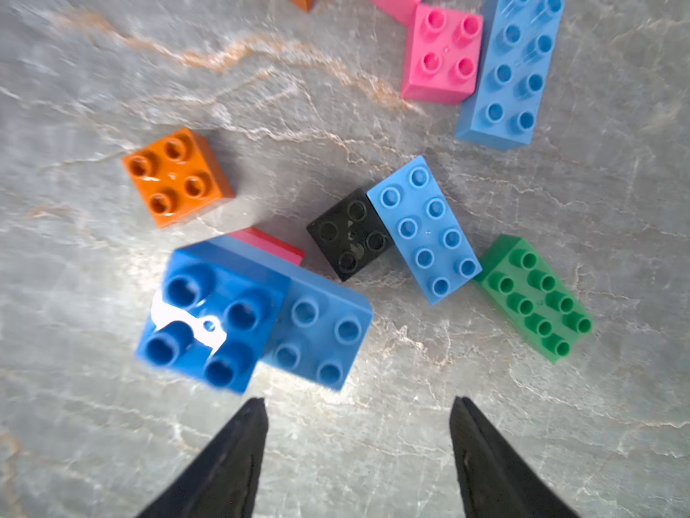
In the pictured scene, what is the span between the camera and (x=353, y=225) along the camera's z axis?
5.48 inches

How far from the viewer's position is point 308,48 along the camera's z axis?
143 millimetres

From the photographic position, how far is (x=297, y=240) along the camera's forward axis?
0.520 feet

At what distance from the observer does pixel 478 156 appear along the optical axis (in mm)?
157

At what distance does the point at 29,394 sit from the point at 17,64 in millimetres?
154

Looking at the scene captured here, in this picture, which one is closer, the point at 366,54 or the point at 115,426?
the point at 366,54

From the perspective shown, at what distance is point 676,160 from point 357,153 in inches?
7.53

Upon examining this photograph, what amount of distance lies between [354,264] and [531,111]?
10.7cm

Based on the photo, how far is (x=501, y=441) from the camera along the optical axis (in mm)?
75

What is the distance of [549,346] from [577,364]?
49 millimetres

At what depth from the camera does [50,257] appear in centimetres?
15.3

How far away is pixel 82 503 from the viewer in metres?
0.175

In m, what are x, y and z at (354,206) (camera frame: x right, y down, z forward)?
(0.005, -0.023, 0.137)

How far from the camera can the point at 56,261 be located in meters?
0.153

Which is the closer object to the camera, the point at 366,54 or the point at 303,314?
the point at 303,314

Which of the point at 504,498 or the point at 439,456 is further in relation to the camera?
the point at 439,456

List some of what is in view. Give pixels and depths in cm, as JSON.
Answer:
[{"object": "black square", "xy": [350, 234], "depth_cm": 13.9}, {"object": "orange square", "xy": [178, 178], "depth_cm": 13.1}, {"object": "pink square", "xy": [441, 55], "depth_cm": 13.0}, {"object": "dark blue square brick", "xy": [208, 322], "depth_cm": 8.6}]

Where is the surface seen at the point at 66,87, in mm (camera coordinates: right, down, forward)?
(-132, -76, 141)
